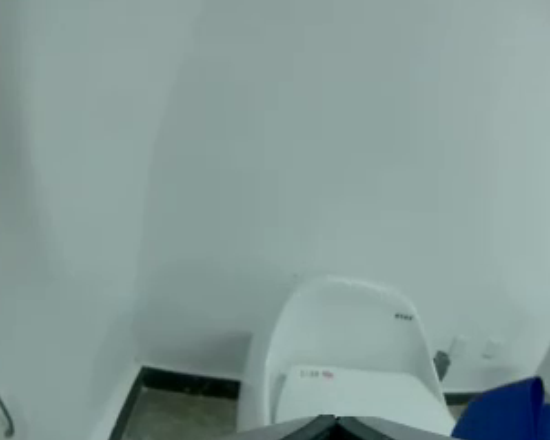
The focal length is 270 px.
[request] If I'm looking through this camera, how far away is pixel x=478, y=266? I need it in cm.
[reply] ~92.4 centimetres
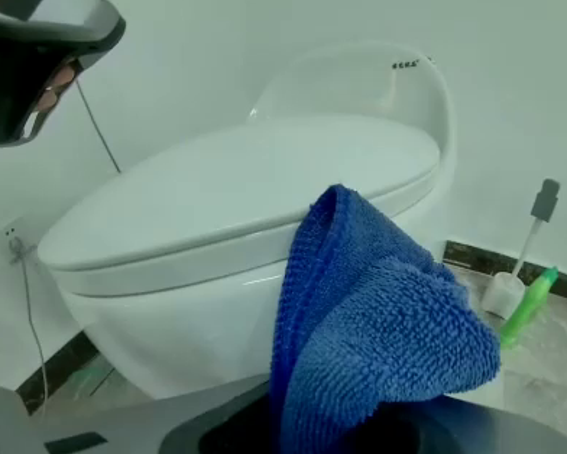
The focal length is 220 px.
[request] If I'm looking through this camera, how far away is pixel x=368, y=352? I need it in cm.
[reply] ~5.9 centimetres
